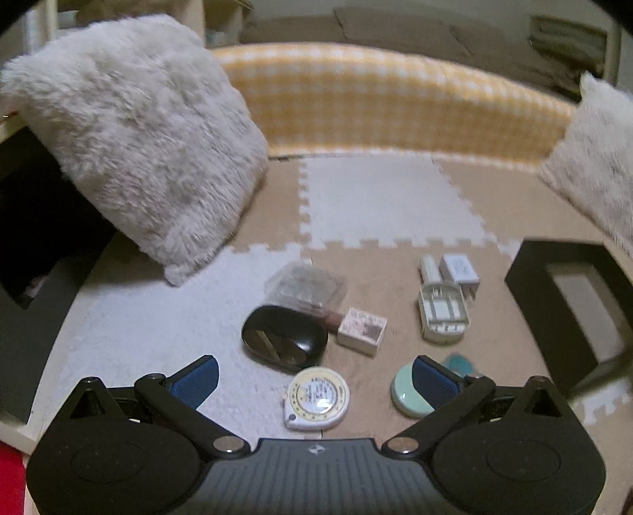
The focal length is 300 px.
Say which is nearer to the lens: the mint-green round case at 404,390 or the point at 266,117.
The mint-green round case at 404,390, by the look of it.
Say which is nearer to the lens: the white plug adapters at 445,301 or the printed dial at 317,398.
The printed dial, by the look of it.
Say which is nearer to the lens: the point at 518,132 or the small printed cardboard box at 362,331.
The small printed cardboard box at 362,331, by the look of it.
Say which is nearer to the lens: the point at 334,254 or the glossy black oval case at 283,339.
The glossy black oval case at 283,339, by the look of it.
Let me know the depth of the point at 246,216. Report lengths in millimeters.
424 mm.
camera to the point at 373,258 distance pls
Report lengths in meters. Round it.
Approximately 0.36 m.
